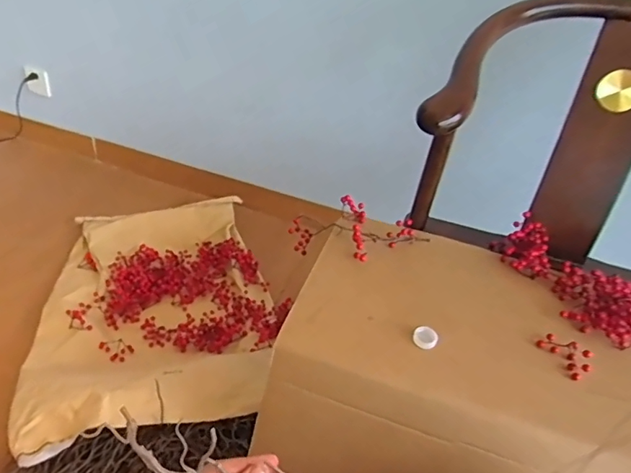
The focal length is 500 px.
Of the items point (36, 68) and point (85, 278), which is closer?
point (85, 278)

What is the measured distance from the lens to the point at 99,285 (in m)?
1.192

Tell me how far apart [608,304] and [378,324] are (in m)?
0.368

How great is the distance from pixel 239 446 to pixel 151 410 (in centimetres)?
19.9

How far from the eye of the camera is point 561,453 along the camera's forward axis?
25.51 inches

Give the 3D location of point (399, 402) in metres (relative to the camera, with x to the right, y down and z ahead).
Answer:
(0.112, 0.222, 0.672)

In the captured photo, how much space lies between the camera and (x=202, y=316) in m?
1.176

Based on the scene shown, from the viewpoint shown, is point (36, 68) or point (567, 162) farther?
point (36, 68)

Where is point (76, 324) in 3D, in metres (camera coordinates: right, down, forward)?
(-0.534, 0.197, 1.090)

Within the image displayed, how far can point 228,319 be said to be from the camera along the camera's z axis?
1.220 m

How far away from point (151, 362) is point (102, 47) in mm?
965

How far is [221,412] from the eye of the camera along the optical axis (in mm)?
866

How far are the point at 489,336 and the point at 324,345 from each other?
24.7 cm

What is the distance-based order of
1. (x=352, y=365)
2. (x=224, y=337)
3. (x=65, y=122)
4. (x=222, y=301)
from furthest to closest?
(x=65, y=122) → (x=222, y=301) → (x=224, y=337) → (x=352, y=365)

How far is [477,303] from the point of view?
0.791 meters

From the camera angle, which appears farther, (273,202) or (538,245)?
(273,202)

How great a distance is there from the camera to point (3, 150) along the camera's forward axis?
1.657m

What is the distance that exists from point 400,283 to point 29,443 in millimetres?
632

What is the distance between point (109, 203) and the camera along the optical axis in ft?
5.552

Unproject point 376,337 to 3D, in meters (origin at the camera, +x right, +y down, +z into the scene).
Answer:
(0.088, 0.146, 0.725)

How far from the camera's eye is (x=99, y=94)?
1.569m

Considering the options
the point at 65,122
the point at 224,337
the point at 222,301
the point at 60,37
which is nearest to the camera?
the point at 224,337

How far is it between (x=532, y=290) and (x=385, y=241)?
0.833 ft
